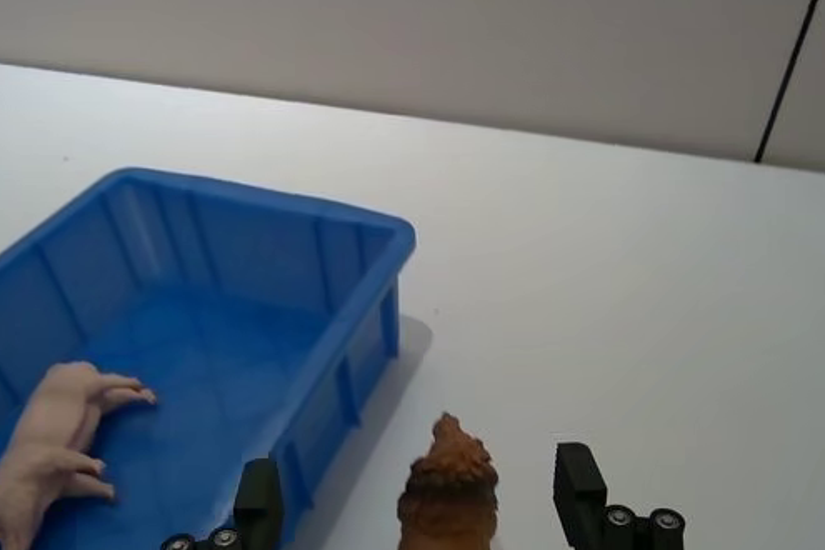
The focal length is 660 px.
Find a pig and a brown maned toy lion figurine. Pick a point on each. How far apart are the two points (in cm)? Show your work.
Pig: at (44, 442), depth ≈ 27.3 cm
Brown maned toy lion figurine: at (447, 509), depth ≈ 21.5 cm
Offset in the image plane ≈ 16.5 cm
Depth offset = 27.3 - 21.5 = 5.8 cm
Distance = sqrt(offset in the image plane^2 + depth offset^2) = sqrt(16.5^2 + 5.8^2) = 17.5 cm
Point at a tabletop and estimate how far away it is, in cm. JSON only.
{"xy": [669, 319], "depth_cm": 35.6}
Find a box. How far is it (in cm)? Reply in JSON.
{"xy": [352, 220], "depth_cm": 31.3}
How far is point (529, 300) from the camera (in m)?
0.371
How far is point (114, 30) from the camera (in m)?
0.584
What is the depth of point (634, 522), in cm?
15.2
